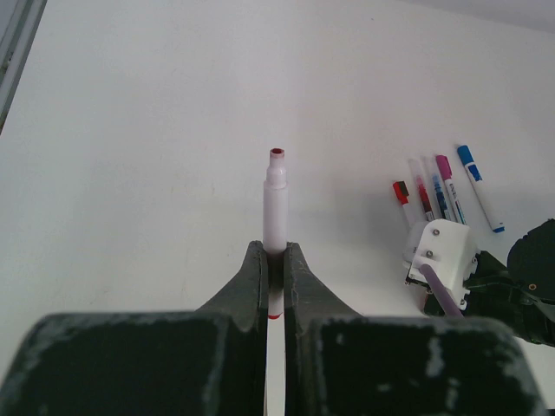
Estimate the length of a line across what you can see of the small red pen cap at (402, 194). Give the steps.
True size ≈ 3.2 cm
Edge pixels: (398, 181), (405, 203)
Apparent size = √((405 − 398)² + (203 − 181)²) = 23 px
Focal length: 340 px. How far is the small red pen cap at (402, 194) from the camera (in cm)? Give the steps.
Depth = focal length × true size ÷ apparent size = 340 × 3.2 ÷ 23 = 47.3 cm
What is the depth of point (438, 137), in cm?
53.5
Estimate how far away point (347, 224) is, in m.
0.443
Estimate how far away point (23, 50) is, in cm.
44.0
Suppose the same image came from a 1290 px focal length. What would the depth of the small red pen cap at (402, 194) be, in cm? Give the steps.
Depth = focal length × true size ÷ apparent size = 1290 × 3.2 ÷ 23 = 179.5 cm
